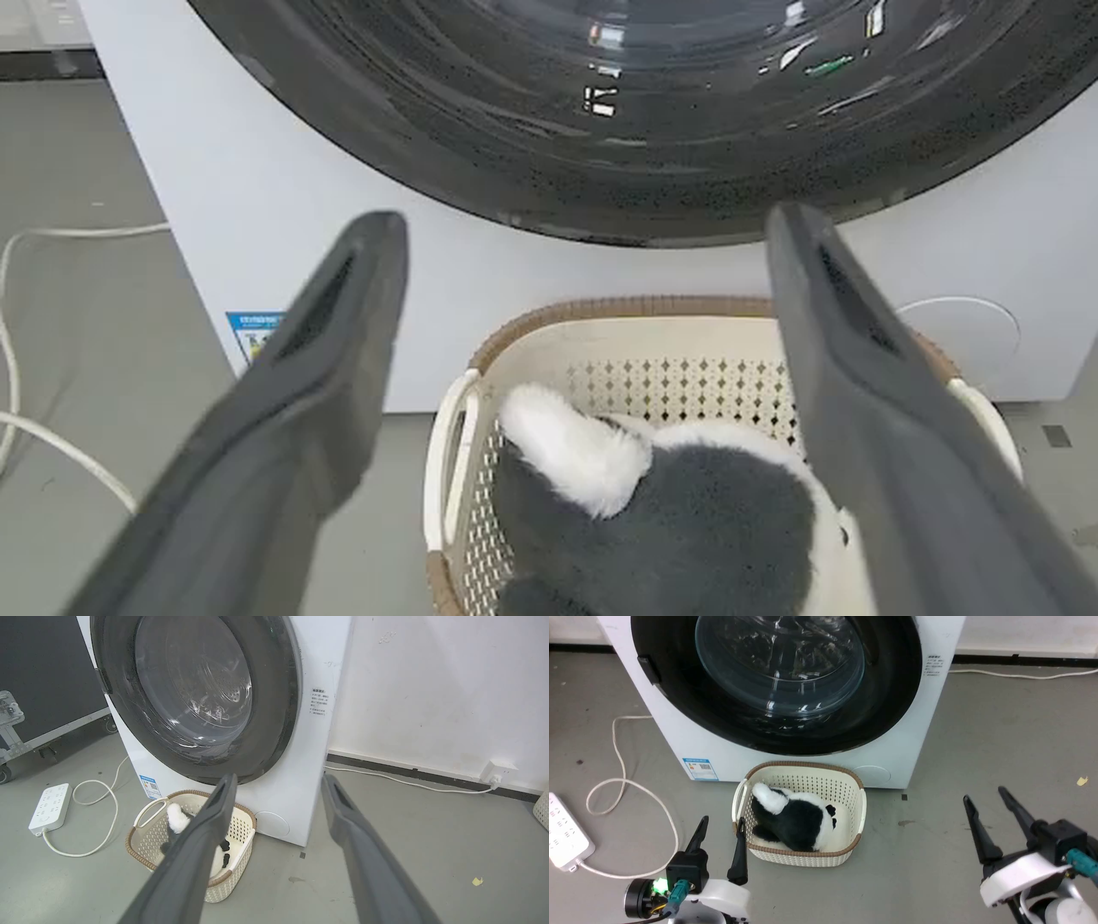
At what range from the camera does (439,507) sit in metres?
0.486

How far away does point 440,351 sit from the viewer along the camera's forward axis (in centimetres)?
64.6

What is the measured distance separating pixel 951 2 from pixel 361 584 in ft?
1.693

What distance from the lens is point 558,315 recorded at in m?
0.588

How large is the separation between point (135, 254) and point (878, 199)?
0.736m

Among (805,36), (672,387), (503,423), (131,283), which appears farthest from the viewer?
(131,283)

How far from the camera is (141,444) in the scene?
29.38 inches

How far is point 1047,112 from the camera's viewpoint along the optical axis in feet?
1.358

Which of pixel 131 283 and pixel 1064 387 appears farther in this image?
pixel 131 283

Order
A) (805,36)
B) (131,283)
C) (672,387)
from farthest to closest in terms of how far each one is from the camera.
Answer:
(131,283) → (672,387) → (805,36)

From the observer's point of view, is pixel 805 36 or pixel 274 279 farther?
pixel 274 279

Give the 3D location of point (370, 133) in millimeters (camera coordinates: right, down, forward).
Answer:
(-93, -91, 467)

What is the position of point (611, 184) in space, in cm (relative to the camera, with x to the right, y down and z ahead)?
(3.3, -6.6, 47.7)

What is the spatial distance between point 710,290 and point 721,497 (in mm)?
134

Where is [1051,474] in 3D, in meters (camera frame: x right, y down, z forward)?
(0.366, 0.122, 0.655)

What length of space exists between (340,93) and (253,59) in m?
0.045

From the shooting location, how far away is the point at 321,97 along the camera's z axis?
45.4 centimetres

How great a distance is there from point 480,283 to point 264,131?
16.5 cm

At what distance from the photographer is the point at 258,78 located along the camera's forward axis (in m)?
0.452

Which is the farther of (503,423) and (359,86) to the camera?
(503,423)

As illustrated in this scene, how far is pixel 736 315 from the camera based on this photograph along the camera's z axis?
58.4 centimetres

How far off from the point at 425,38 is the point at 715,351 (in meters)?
0.286

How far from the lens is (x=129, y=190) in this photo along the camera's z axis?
0.987 m
